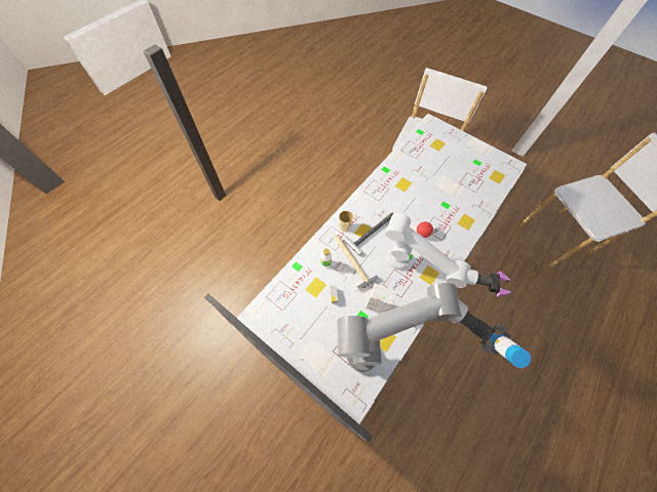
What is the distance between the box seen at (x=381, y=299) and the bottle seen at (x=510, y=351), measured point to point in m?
Roughly 0.47m
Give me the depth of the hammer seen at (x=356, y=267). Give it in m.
Roughly 1.49m
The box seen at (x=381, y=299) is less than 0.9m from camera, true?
No
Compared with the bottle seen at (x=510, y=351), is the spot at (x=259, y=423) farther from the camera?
Yes
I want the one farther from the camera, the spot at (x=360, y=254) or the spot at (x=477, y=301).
The spot at (x=477, y=301)
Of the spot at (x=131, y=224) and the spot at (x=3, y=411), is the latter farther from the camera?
No
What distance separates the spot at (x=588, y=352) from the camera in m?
Roughly 2.15m
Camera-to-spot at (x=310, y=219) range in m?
Roughly 2.58m
